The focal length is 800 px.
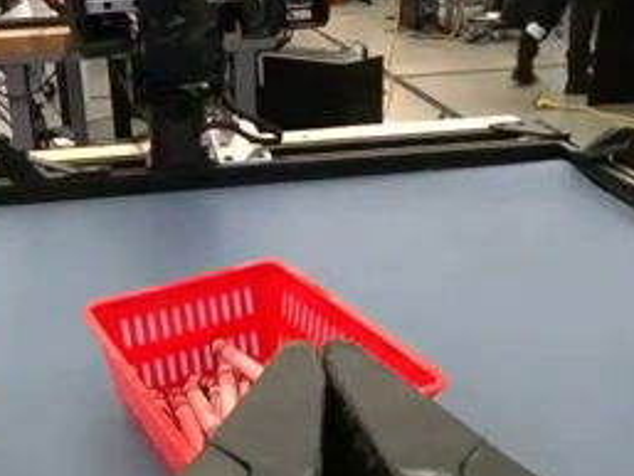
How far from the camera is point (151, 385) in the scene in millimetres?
404

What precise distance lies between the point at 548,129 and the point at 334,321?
528 millimetres

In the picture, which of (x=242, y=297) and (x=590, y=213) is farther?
(x=590, y=213)

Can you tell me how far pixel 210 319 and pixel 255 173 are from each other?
35.0 centimetres

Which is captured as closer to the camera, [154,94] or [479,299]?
[479,299]

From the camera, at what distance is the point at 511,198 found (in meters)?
0.699

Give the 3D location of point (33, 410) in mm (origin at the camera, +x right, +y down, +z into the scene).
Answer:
(-148, 90, 407)

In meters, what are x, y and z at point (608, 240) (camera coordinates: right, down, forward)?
(0.212, 0.002, 0.611)

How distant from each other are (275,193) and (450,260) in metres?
0.206

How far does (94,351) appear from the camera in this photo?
0.465m

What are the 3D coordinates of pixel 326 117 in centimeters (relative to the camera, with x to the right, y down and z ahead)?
(2.9, -42.4, 286.2)

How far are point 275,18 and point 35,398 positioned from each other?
0.299 metres

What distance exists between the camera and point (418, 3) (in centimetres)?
482.6

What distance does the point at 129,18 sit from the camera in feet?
1.829

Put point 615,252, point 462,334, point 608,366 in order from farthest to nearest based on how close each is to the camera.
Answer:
1. point 615,252
2. point 462,334
3. point 608,366

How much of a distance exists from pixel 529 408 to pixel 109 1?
374mm

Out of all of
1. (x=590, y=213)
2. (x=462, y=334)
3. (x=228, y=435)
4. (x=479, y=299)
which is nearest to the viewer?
(x=228, y=435)

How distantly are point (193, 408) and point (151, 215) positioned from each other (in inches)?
12.99

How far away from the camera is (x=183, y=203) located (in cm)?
70.6

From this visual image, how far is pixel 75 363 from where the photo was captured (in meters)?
0.452

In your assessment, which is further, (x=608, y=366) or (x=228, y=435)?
(x=608, y=366)

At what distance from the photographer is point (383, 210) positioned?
2.232ft

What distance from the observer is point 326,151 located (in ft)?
2.673
